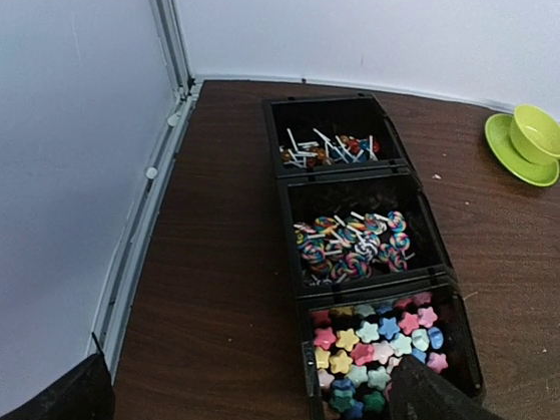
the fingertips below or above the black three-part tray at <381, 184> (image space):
Below.
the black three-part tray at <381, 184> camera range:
0.33 meters.
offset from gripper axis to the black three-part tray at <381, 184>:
Right: 0.14 meters, down: 0.03 meters.
